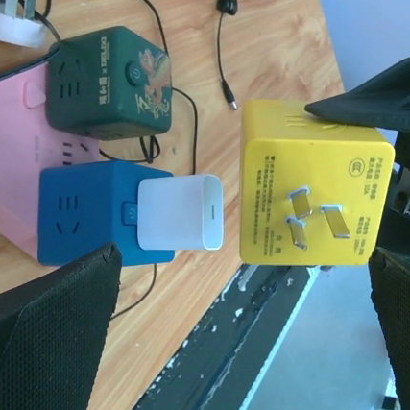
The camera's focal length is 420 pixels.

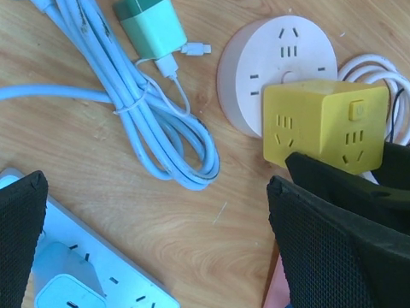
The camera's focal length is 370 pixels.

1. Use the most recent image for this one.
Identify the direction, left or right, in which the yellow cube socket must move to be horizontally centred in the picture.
Left
